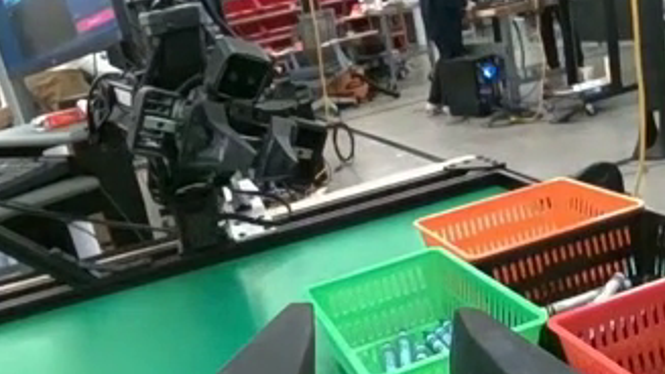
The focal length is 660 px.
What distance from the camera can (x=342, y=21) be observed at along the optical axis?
466.7 cm

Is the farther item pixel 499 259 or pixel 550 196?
pixel 550 196

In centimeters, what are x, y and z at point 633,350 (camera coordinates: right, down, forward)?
(18.2, 9.9, 39.5)

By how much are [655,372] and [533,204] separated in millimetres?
227

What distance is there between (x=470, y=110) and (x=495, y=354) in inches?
163.56

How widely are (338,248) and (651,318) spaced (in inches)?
15.34

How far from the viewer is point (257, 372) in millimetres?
78

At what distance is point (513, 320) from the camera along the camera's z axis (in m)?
0.406

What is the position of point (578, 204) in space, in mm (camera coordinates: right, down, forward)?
(213, 16, 573)

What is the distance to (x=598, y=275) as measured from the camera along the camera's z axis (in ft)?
1.677

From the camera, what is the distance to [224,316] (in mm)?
621

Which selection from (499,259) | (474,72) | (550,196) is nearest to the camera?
(499,259)

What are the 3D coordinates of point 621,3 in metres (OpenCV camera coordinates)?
(1.482, -0.940, 3.453)

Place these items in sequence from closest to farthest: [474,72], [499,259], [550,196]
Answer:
[499,259]
[550,196]
[474,72]

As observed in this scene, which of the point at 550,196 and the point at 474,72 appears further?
the point at 474,72

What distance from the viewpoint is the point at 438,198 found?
835 mm

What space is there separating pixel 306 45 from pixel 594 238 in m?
4.274

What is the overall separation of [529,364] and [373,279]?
0.425m

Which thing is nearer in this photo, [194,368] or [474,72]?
[194,368]

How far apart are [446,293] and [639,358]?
15.0cm

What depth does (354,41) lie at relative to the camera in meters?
4.707

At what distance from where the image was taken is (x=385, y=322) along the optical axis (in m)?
0.511

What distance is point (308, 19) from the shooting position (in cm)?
459.6
